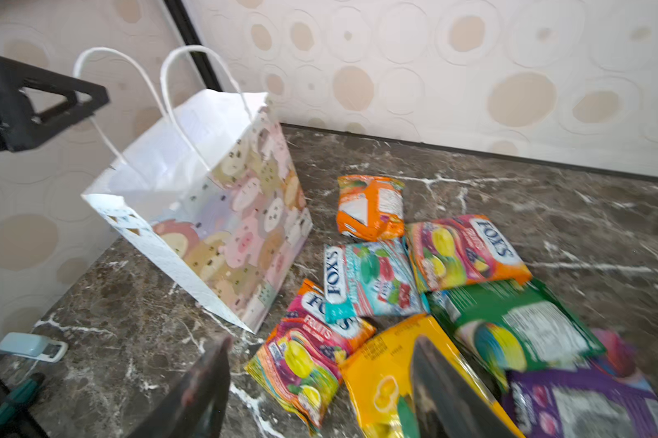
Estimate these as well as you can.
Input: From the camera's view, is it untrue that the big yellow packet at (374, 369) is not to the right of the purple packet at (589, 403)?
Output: no
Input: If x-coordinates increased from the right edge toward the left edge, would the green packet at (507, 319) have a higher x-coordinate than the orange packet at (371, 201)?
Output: no
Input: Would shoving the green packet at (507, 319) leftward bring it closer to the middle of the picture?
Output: yes
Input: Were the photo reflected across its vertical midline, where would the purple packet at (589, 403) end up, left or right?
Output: left
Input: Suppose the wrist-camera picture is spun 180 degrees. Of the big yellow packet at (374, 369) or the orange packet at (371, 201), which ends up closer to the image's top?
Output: the big yellow packet
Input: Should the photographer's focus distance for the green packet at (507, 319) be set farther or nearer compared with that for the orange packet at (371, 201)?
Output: nearer
